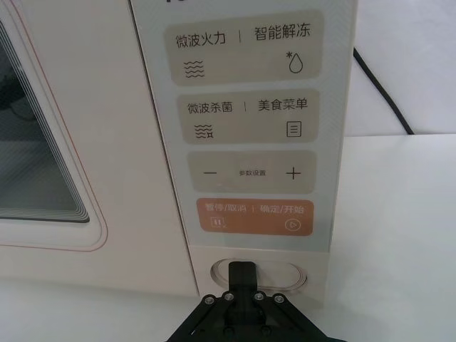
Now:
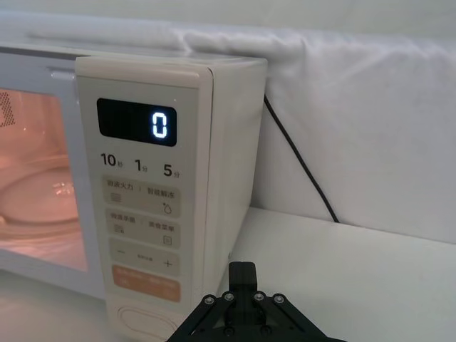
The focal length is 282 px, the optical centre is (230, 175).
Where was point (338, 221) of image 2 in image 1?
[412, 133]
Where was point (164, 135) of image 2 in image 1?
out of view
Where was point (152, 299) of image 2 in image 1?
[265, 240]
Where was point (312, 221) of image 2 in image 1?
[382, 139]
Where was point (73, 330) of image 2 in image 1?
[148, 306]
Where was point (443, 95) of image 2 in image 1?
out of view
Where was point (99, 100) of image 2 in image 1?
out of view
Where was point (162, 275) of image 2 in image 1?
[281, 196]
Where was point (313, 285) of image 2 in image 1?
[425, 202]
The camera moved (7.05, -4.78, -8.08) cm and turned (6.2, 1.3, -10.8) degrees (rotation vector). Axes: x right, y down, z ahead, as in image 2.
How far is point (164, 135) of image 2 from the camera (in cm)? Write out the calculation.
In image 1: out of view, so can't triangulate
Depth ~ 16.9 cm
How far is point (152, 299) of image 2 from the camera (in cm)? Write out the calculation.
In image 1: (265, 240)
Lens distortion: small
Without the rotation = (265, 240) rotated by (-6.2, -1.3, 10.8) degrees = (243, 278)
Disparity in x = 243 - 152 = 91 px
Pixels from centre = 243 - 230 = 13 px
Depth = (focal length * move right - pixels from centre * move ahead) / disparity = (282 * 7.05 - 13 * (-8.08)) / 91 = (1988.1 - (-105.04)) / 91 = 2093.14 / 91 = 23.0 cm
